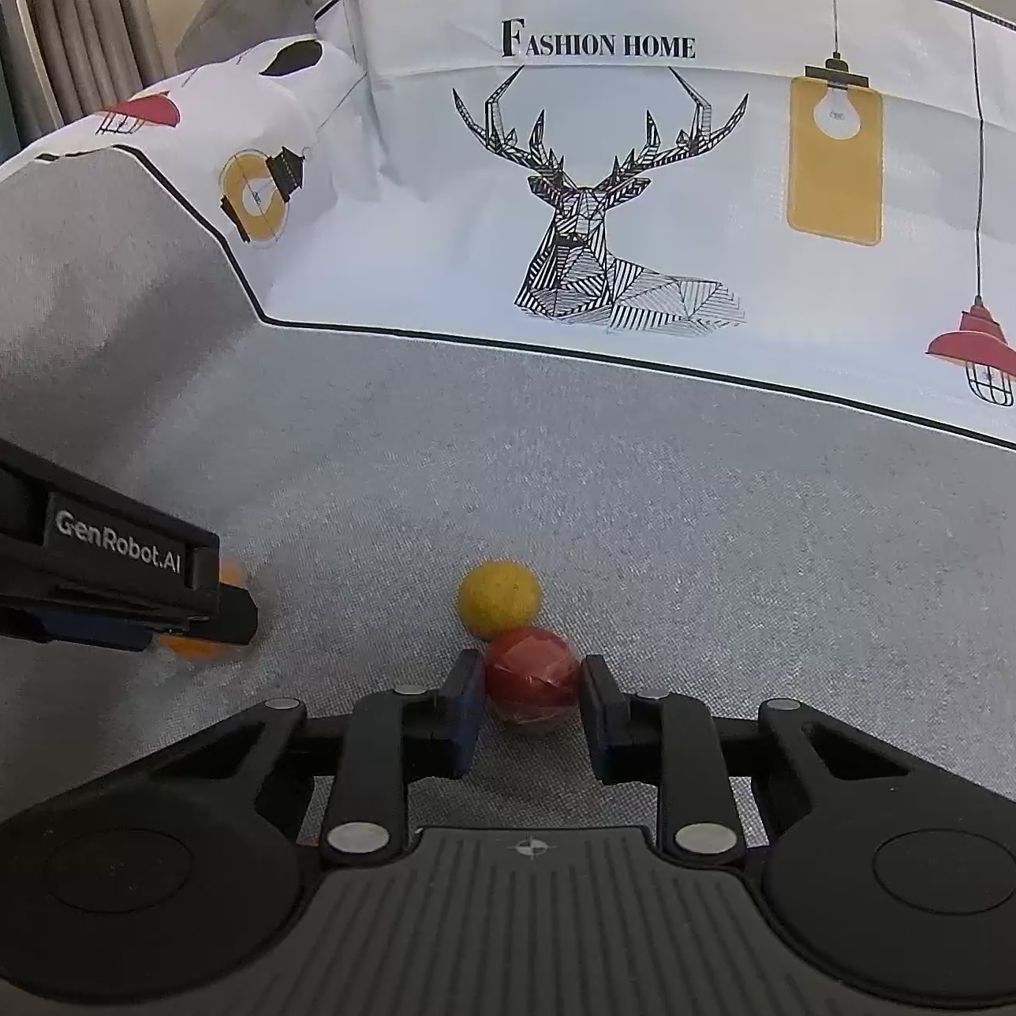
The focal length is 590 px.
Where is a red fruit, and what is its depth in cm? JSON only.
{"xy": [532, 667], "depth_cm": 13.9}
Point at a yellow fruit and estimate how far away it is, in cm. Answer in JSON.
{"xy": [501, 596], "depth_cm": 18.6}
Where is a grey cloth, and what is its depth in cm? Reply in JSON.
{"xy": [970, 603], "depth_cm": 18.1}
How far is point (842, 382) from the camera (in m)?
0.262
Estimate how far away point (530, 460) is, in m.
0.244
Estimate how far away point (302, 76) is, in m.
0.309
